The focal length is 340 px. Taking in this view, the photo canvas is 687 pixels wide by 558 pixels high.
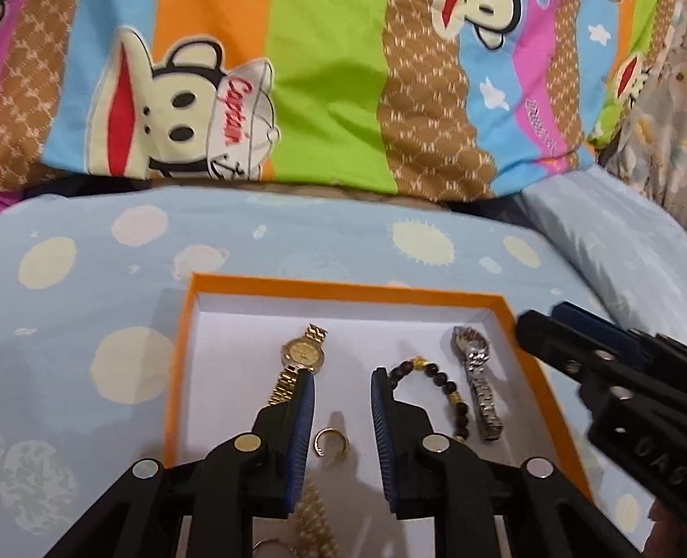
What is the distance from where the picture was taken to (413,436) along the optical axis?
0.267 ft

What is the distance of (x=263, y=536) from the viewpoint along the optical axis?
0.11 m

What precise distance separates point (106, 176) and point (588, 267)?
55.7cm

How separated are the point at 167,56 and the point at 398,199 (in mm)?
312

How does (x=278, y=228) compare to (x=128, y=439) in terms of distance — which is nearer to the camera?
(x=128, y=439)

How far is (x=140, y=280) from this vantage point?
0.633ft

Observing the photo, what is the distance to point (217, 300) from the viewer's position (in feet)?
0.61

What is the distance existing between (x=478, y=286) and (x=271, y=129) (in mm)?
273

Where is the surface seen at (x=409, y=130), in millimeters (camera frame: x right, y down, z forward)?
(82, -185, 394)

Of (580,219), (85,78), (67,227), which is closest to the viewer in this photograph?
(67,227)

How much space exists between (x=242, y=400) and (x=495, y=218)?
16.38 inches

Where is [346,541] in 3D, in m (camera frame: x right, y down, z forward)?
(0.002, 0.117, 0.121)

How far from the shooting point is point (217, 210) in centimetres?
26.2

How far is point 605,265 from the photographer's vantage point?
1.066 feet

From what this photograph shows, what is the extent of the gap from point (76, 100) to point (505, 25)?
62.5 cm

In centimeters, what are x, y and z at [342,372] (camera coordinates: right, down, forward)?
(0.0, 5.2, 18.6)

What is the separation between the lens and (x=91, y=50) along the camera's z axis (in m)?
0.23

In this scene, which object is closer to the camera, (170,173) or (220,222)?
(220,222)

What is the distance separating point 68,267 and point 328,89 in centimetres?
32.5

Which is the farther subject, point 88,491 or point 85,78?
point 85,78

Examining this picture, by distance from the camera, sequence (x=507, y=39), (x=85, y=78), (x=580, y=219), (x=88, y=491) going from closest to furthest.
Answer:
(x=88, y=491) < (x=85, y=78) < (x=580, y=219) < (x=507, y=39)

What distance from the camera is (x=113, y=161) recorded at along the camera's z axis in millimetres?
282

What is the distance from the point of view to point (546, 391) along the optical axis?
6.97 inches
